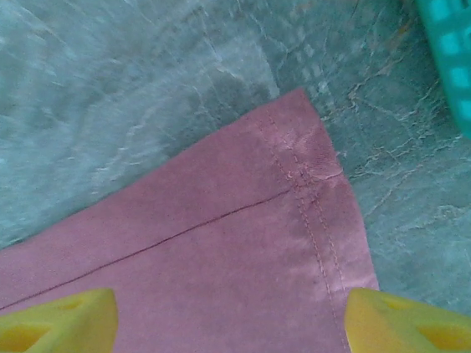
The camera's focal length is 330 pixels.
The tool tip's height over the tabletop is 3.8 centimetres.
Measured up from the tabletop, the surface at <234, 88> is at 0.0 centimetres.
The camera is 12.3 centimetres above the tabletop.
